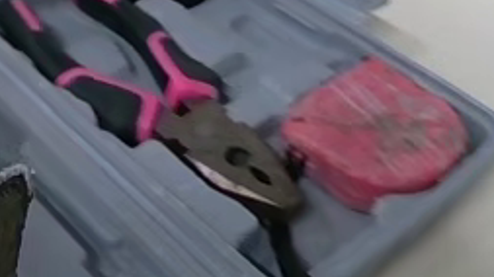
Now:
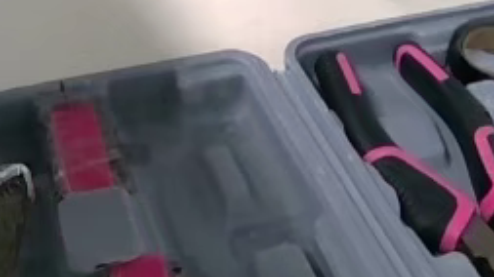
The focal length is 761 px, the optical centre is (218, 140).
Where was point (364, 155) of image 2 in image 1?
[54, 80]
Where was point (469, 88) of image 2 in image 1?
[137, 4]
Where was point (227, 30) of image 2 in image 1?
out of view
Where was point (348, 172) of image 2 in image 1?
[44, 99]
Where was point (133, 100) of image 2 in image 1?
out of view
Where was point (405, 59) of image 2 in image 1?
out of view
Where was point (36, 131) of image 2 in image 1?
out of view
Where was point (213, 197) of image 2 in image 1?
out of view
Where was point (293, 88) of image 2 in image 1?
out of view
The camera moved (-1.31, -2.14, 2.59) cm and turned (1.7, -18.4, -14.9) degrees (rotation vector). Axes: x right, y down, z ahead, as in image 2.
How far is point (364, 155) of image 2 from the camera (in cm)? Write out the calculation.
In image 1: (54, 80)
Lens distortion: small
Corrected for the turn = (54, 80) rotated by (-1.7, 18.4, 14.9) degrees = (316, 95)
Parallax in y = 95 − 155 = -60 px
Pixels from centre = 95 − 140 = -45 px
Depth = (focal length × move down − pixels from centre × move ahead) / parallax = (761 × (-2.14) − (-45) × 2.59) / (-60) = (-1628.54 − (-116.55)) / (-60) = -1511.99 / (-60) = 25.2 cm
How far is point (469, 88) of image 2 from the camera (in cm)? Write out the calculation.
In image 1: (137, 4)
Lens distortion: small
Corrected for the turn = (137, 4) rotated by (-1.7, 18.4, 14.9) degrees = (417, 40)
Parallax in x = 417 − 469 = -52 px
Pixels from centre = 417 − 218 = 199 px
Depth = (focal length × move right − pixels from centre × move ahead) / parallax = (761 × (-1.31) − 199 × 2.59) / (-52) = (-996.91 − 515.41) / (-52) = -1512.32 / (-52) = 29.1 cm
